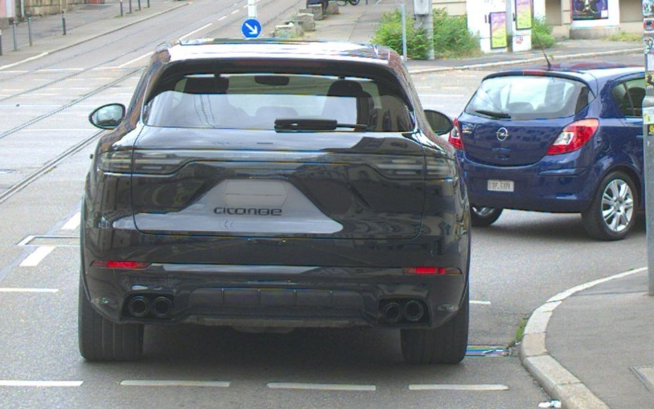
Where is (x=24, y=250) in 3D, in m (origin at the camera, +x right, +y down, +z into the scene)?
(-2.34, 0.35, 17.64)

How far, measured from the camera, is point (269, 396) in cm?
1090

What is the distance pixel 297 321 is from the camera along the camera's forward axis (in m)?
10.7

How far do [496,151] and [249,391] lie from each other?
8709 millimetres

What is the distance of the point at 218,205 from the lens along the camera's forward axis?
10.4 m

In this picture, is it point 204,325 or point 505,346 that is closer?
point 204,325

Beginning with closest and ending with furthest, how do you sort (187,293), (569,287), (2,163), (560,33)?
(187,293), (569,287), (2,163), (560,33)

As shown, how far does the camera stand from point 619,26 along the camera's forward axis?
6362cm

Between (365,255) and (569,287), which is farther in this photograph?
(569,287)

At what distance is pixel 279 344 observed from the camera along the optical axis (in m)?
11.1

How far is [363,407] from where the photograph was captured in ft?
35.2

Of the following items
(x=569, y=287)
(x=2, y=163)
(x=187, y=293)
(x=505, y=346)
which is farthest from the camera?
(x=2, y=163)

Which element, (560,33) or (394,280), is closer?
(394,280)

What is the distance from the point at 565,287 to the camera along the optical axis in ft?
53.1

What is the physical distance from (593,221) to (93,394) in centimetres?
902

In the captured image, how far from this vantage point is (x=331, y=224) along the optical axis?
414 inches

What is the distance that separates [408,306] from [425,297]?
100 mm

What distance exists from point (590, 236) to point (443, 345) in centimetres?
904

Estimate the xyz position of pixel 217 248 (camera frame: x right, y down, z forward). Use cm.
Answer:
(-50, 20, 1050)

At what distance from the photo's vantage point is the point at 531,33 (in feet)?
189

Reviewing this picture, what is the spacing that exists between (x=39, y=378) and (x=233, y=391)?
1.06 metres

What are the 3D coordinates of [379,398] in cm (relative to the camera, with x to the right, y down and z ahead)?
(25, 91, 1089)

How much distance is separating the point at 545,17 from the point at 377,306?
47.9 m
